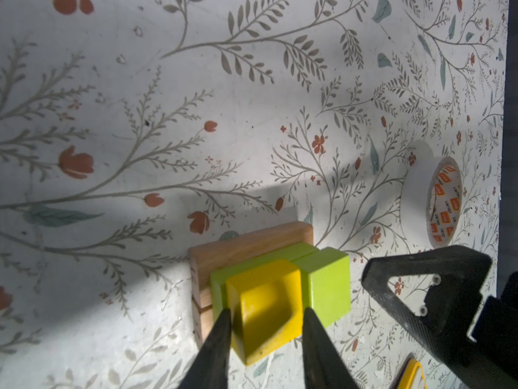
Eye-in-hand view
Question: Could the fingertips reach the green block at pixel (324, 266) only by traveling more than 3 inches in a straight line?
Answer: no

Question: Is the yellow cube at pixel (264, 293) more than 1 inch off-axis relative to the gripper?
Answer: no

